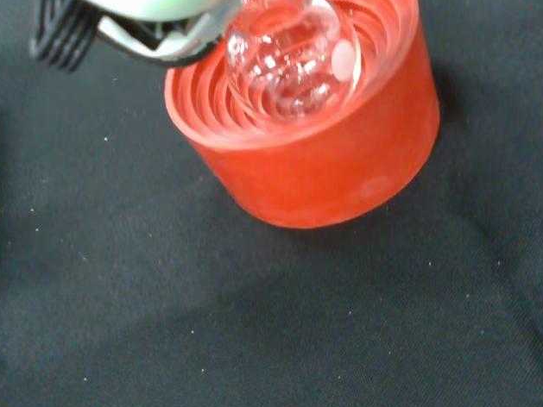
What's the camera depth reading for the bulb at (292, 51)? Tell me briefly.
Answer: About 6.9 inches.
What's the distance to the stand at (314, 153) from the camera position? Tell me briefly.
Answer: Around 6.4 inches.
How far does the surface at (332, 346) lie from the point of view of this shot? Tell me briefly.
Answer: About 6.7 inches.
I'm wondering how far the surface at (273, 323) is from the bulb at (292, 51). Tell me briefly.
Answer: About 3.7 inches, straight-line.
